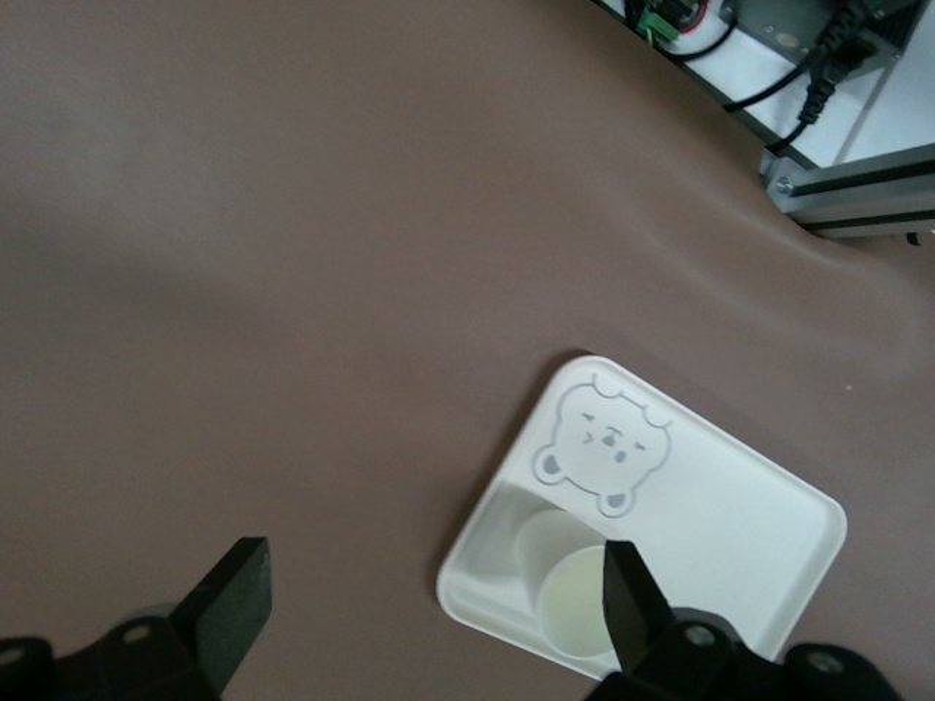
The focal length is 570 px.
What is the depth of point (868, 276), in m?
0.46
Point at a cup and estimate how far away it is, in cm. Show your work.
Pixel: (560, 554)
Opposite edges: (556, 509), (567, 656)
Apparent size = √((567 − 556)² + (656 − 509)²) = 147 px
Actual size ≈ 9.6 cm
Distance = focal length × actual size ÷ apparent size = 570 × 9.6 ÷ 147 = 37.2 cm
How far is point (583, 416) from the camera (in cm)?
41.9
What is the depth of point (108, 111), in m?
0.33
